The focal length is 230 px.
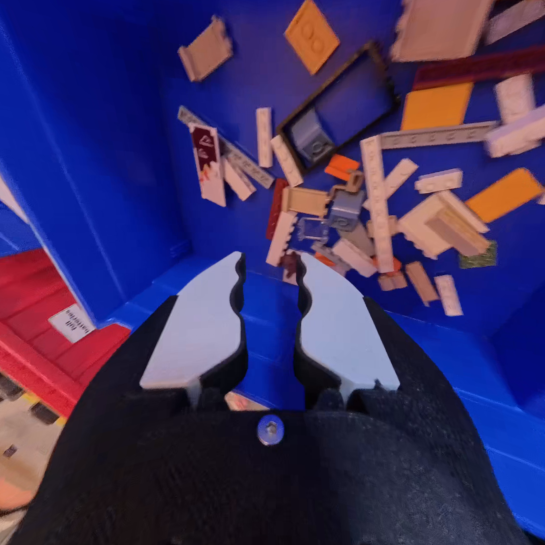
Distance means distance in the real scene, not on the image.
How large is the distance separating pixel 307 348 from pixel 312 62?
14.1 centimetres

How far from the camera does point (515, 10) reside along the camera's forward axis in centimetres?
8.7

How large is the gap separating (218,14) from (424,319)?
234mm

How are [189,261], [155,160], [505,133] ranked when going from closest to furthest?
[505,133] → [155,160] → [189,261]

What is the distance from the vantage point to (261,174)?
161mm

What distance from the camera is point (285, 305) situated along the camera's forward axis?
188 mm

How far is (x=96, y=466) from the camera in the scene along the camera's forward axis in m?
0.047

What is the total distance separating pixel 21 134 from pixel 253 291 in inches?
6.30

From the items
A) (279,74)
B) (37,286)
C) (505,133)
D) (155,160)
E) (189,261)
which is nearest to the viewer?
(505,133)

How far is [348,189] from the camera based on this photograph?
0.136 metres

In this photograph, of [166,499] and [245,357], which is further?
[245,357]

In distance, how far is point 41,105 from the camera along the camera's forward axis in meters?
0.114

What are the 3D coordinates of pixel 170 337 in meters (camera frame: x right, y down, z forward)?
(-0.033, 0.021, 0.076)

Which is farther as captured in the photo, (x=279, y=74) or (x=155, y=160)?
(x=155, y=160)

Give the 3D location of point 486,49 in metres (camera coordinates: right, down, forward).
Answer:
(0.090, -0.094, 0.097)

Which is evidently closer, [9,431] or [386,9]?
[386,9]

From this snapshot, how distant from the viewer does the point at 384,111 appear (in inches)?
4.72

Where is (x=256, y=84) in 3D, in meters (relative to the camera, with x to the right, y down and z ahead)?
(-0.009, -0.111, 0.136)

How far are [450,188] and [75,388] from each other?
14.77 inches

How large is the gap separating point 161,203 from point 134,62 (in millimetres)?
88

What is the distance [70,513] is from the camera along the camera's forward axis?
1.54 inches

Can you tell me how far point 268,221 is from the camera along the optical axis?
184mm
